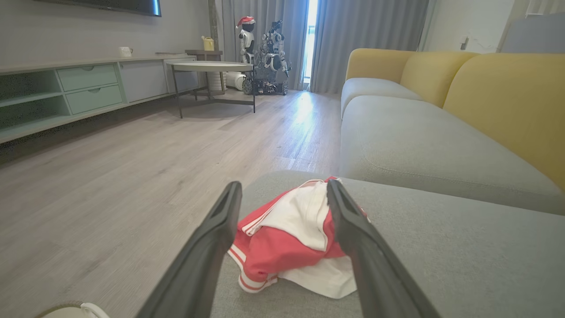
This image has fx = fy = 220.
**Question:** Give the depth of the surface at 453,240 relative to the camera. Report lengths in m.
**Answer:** about 0.301m

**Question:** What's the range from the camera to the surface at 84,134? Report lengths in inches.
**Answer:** about 62.2in

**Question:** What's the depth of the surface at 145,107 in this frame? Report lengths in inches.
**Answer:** about 90.8in

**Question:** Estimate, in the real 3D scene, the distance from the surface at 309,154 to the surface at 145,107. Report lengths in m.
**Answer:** about 1.960m

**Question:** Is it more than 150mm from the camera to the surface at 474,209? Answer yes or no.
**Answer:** yes

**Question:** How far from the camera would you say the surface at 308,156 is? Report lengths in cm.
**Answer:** about 142.3cm

